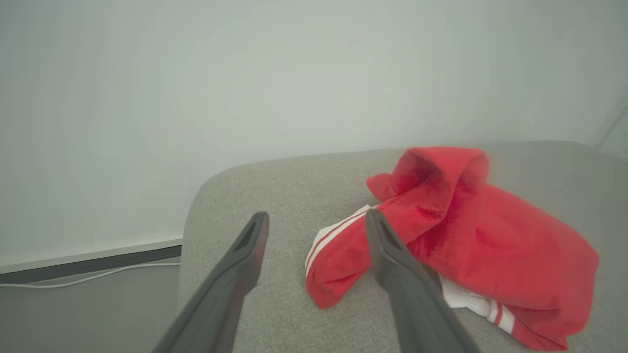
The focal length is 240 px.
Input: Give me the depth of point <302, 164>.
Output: Around 380 mm.
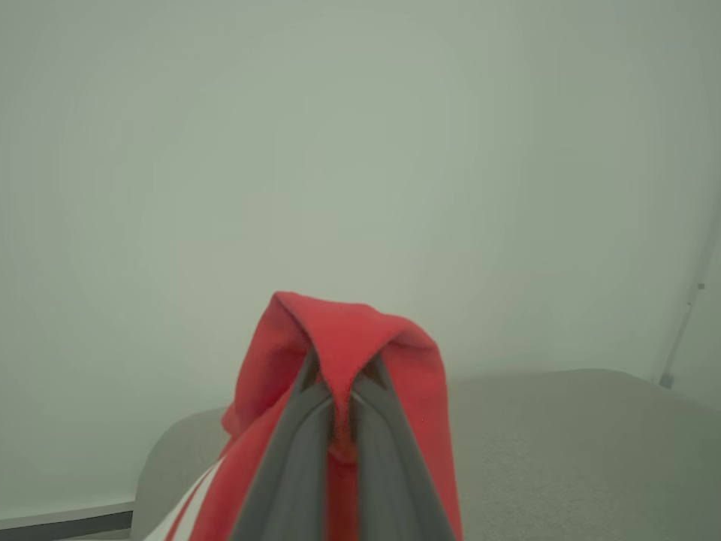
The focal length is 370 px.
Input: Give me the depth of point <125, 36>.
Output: Around 525 mm.
